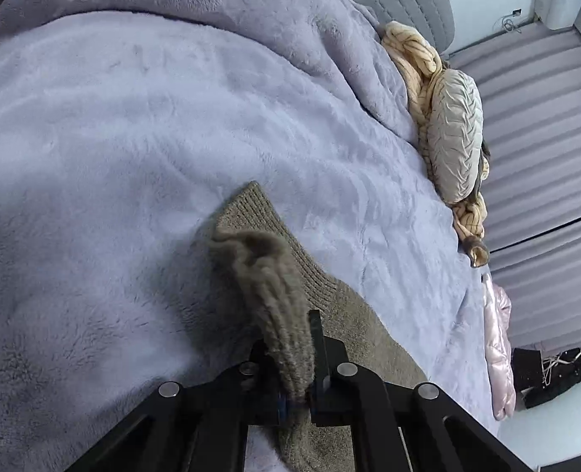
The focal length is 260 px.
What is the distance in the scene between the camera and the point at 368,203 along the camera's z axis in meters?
0.18

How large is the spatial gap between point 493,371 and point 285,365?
0.94 meters

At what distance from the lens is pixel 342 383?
0.226ft

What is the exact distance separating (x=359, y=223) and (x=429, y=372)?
0.17 metres

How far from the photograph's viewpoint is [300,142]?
14.2 centimetres

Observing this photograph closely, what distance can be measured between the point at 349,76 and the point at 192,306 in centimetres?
31.1

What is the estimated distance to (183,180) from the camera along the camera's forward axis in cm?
8.6

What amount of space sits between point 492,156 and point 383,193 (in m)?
1.76

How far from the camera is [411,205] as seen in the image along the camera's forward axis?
0.28m

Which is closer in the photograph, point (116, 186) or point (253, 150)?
point (116, 186)

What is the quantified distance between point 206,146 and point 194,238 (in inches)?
1.57

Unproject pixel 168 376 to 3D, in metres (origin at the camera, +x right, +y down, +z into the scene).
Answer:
(-0.038, 0.042, 0.065)

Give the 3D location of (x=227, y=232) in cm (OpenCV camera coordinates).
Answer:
(-2.2, -0.1, 8.8)

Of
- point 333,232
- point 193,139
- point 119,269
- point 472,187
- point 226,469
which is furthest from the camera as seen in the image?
point 472,187

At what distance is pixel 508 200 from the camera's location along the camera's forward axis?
128.9cm

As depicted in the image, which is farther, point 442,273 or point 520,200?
point 520,200

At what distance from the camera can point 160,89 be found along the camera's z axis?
0.09 meters

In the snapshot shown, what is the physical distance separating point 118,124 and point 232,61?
0.08 m

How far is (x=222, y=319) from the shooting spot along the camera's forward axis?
0.271ft

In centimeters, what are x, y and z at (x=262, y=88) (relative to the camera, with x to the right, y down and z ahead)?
(-1.7, -8.7, 13.6)

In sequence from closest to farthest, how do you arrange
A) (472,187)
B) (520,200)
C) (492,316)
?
(472,187)
(492,316)
(520,200)

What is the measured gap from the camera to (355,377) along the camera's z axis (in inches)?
2.71

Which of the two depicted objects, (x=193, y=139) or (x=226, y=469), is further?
(x=193, y=139)
